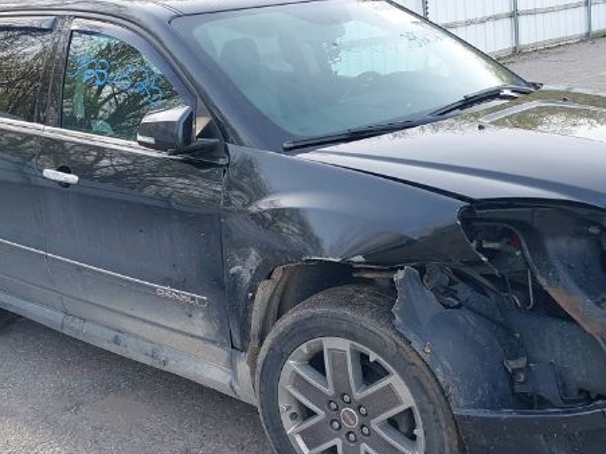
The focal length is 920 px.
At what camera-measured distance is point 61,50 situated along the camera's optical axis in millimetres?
4104

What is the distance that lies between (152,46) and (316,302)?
1312mm

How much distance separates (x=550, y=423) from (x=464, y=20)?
1496 centimetres

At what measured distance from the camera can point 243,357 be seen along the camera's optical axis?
3478 millimetres

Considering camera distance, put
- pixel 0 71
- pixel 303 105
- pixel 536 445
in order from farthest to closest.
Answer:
pixel 0 71, pixel 303 105, pixel 536 445

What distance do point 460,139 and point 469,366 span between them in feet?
2.92

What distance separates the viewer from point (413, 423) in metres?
3.00

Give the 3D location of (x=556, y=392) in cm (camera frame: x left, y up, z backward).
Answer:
(-76, -50, -275)

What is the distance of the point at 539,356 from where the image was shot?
2.80 metres

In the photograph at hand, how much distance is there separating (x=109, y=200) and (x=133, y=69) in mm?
549

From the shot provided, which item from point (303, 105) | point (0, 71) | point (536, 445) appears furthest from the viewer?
point (0, 71)

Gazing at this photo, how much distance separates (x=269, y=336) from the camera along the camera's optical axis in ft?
10.6

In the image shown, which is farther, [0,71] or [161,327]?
[0,71]

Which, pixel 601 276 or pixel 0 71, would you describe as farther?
pixel 0 71

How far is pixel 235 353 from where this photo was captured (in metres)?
3.50

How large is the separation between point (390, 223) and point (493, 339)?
47 centimetres

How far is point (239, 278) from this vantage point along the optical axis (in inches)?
132

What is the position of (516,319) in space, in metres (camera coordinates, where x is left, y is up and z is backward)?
(-0.66, -0.28, -2.84)

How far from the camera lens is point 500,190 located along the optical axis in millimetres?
2786

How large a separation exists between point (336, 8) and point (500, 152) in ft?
5.00

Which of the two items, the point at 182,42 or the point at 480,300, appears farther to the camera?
the point at 182,42

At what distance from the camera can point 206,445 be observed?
151 inches

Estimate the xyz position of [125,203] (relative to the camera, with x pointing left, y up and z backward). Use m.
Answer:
(0.71, 0.09, -3.71)
